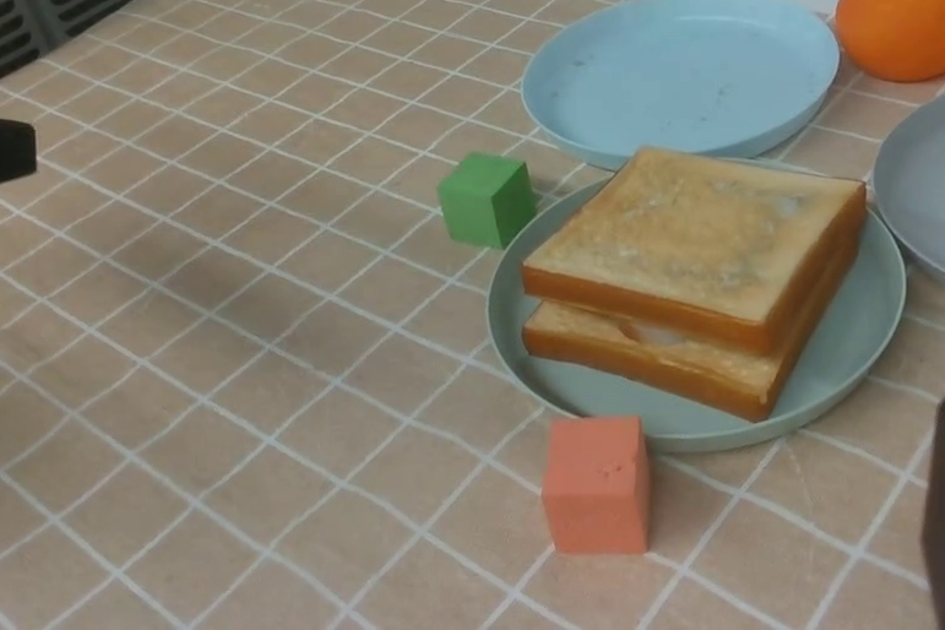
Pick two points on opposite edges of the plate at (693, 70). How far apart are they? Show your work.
True span ≈ 18.5 cm
Opposite edges: (522, 92), (837, 63)
Span in the image = √((837 − 522)² + (92 − 63)²) = 316 px
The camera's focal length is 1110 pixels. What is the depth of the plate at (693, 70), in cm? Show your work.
Distance = focal length × true span / span in the image = 1110 × 18.5 / 316 = 65.0 cm
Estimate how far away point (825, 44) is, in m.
0.647
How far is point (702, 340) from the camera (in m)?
0.453
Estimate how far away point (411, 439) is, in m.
0.478
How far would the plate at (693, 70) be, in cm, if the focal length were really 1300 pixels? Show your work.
Distance = focal length × true span / span in the image = 1300 × 18.5 / 316 = 76.1 cm
